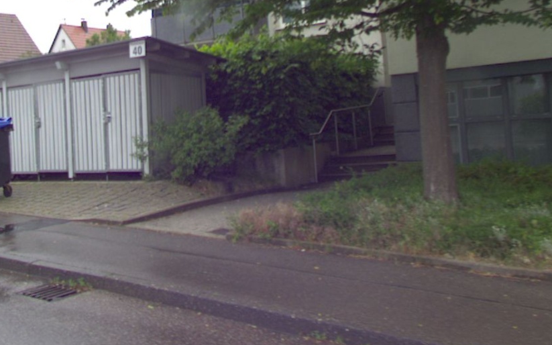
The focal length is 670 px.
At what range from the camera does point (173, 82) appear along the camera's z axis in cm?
1130

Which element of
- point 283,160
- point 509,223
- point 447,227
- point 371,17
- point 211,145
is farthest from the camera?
point 283,160

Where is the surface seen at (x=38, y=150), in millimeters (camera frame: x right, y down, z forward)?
(-4362, -348, 11884)

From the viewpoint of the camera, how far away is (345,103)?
48.5 feet

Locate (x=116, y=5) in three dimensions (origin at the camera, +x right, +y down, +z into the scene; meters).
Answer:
(-2.14, -2.20, 8.74)

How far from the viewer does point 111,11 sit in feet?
28.5

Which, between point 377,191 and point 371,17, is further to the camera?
point 377,191

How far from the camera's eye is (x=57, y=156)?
459 inches

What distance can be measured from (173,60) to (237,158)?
2.17m

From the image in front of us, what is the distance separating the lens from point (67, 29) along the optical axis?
199 feet

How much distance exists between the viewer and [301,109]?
12293mm

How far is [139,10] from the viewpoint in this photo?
982 cm

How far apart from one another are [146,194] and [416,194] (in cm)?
381

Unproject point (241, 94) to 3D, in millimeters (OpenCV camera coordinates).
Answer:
(-633, -1353, 12231)

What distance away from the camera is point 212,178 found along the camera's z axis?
10455 mm

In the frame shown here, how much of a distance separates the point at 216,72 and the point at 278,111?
1325 mm

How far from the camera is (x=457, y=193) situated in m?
7.79

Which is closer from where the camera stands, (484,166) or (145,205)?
(145,205)

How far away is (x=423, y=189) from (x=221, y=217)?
2432 mm

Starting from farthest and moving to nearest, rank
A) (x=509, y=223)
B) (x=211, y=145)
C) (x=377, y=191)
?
(x=211, y=145), (x=377, y=191), (x=509, y=223)

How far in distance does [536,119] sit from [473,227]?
228 inches

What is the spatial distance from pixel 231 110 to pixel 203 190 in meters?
2.60

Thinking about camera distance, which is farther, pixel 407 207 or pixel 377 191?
pixel 377 191
